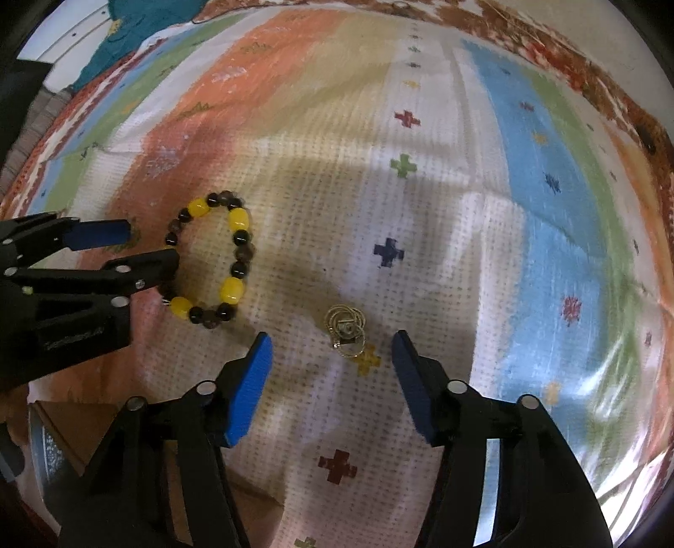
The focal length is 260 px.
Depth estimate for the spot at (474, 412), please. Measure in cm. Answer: Relative to the camera, the spot at (474, 412) sits at a depth of 6.1 centimeters.
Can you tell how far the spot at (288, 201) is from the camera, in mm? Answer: The depth of the spot at (288, 201) is 145 millimeters.
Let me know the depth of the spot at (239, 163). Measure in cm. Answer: The z-distance from the camera to the spot at (239, 163) is 15.6 centimeters.
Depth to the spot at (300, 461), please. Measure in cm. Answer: The spot at (300, 461) sits 10.3 centimeters from the camera.
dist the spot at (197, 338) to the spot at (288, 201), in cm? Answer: The distance separating the spot at (197, 338) and the spot at (288, 201) is roughly 9.3 centimeters.
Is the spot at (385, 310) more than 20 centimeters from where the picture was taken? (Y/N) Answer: N
